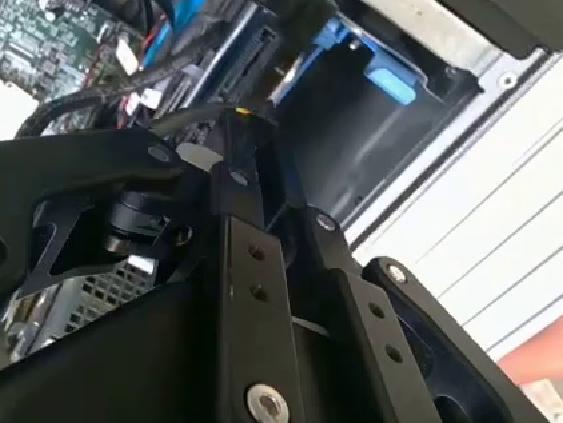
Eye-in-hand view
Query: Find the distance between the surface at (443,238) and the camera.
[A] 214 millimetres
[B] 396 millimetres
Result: B
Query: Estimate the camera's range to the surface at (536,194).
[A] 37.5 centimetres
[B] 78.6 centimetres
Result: A
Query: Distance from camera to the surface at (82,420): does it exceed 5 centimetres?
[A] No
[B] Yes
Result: B
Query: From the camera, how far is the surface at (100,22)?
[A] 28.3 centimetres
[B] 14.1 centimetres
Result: A
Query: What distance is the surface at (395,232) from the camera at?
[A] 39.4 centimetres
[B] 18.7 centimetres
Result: A
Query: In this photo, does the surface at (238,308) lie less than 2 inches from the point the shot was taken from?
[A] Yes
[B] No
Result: B
